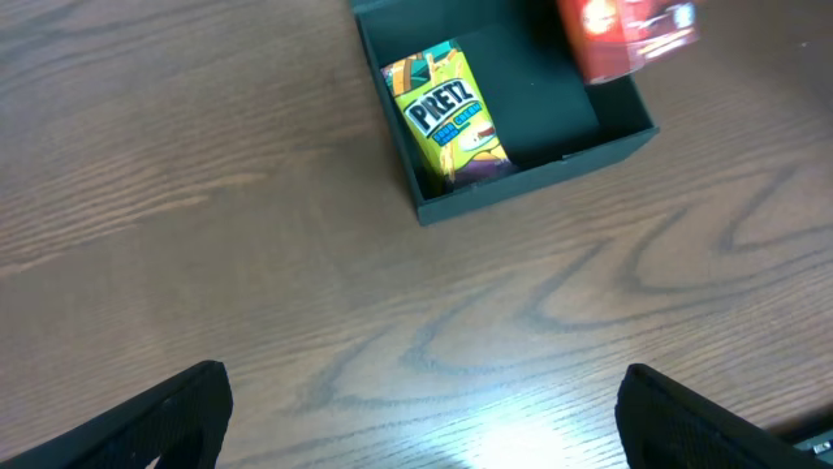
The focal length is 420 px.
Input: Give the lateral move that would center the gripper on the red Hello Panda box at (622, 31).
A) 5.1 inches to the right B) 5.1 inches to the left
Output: A
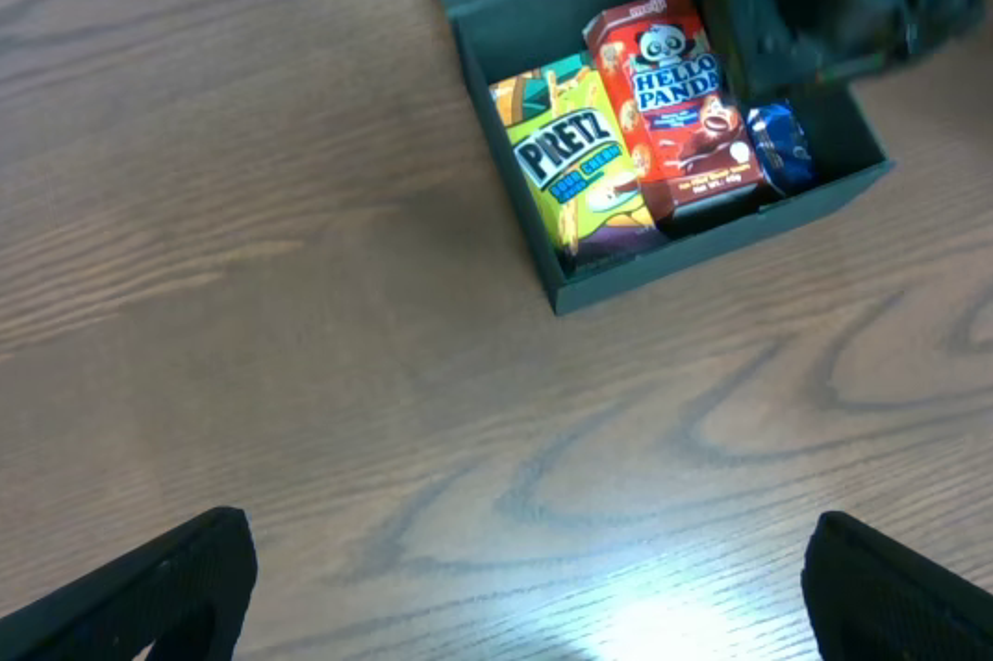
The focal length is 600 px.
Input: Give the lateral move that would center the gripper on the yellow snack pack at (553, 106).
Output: 0.7 inches to the right
